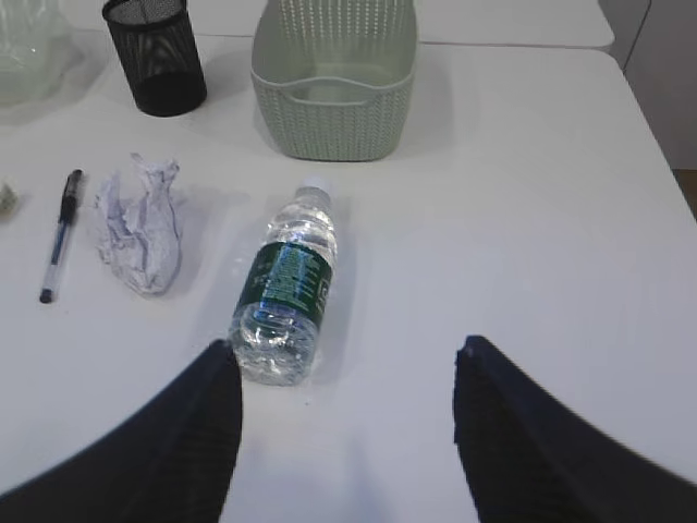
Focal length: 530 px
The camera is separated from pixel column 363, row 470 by 0.339m.
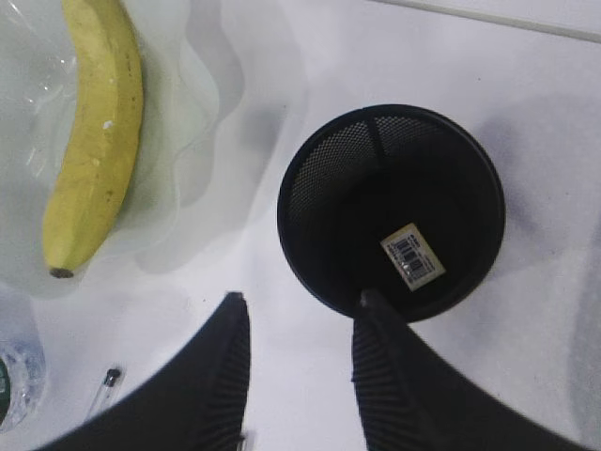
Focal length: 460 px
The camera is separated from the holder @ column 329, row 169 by 0.213m.
